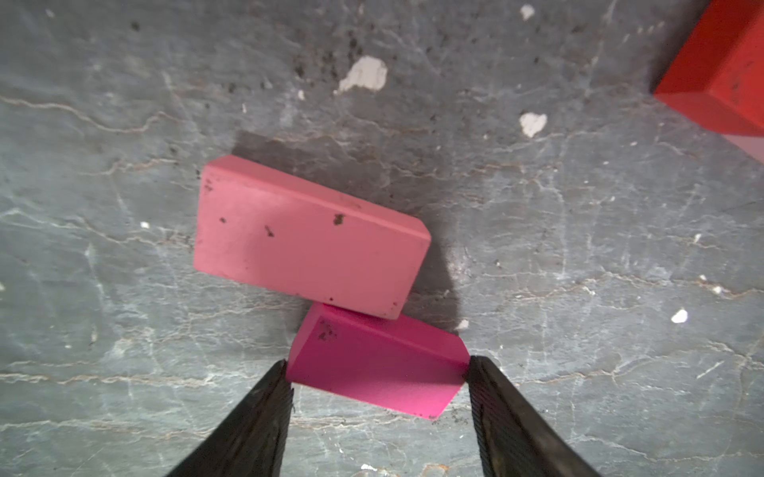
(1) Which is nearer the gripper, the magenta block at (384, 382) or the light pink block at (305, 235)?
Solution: Nearer: the magenta block
